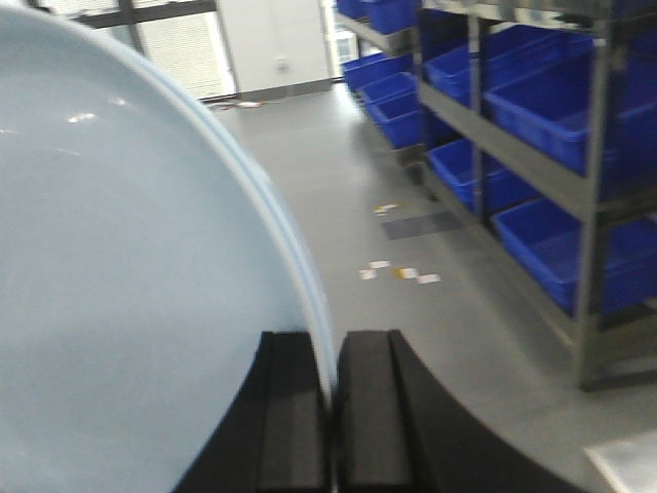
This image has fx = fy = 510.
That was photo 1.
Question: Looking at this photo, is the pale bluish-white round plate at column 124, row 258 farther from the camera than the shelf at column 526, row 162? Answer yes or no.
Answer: no

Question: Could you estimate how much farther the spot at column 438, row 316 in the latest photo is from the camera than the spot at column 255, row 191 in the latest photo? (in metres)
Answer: 1.591 m

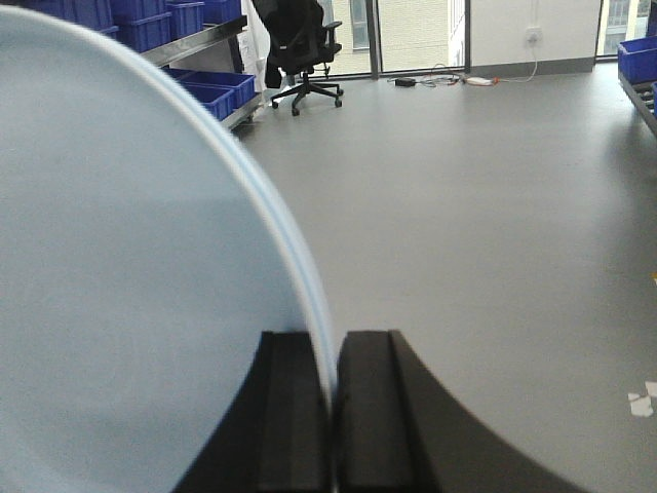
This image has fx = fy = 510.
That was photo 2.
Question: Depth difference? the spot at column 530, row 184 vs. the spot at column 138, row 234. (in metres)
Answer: 2.270 m

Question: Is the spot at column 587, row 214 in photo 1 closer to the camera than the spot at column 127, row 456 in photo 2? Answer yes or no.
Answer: no

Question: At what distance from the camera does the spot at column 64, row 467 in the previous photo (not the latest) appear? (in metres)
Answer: 0.155 m

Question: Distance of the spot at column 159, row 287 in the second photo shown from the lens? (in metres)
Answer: 0.148 m

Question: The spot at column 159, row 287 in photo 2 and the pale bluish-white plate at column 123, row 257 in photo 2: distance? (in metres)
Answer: 0.013 m

